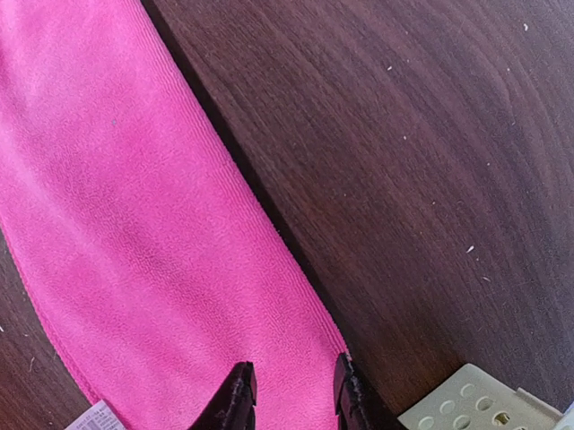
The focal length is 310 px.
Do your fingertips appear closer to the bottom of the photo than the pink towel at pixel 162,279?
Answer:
yes
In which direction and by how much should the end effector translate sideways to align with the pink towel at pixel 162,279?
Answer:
left 6.1 centimetres
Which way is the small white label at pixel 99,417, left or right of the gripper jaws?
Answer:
left
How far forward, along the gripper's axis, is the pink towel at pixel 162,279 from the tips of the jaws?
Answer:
~4.4 centimetres
